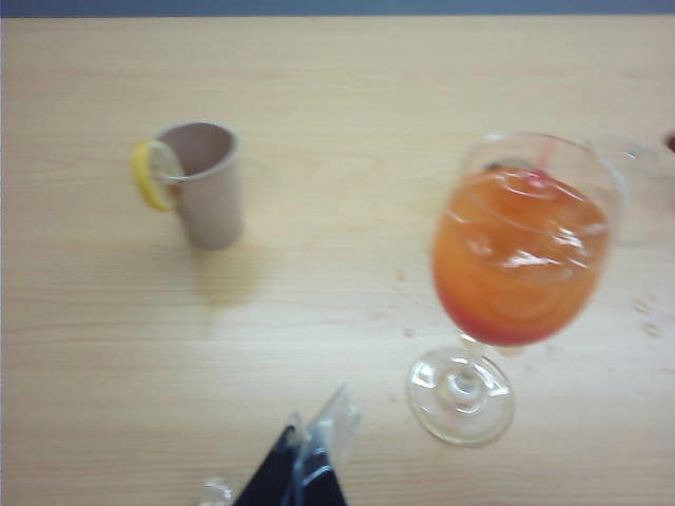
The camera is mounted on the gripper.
Measured from the fingertips, the grey-beige tumbler seen at (204, 185) is 31 cm away.
To line the gripper up with the lemon slice seen at (153, 175), it needs to move 13 cm left.
The gripper's remaining advance to be level with the lemon slice seen at (153, 175) is 27 cm.
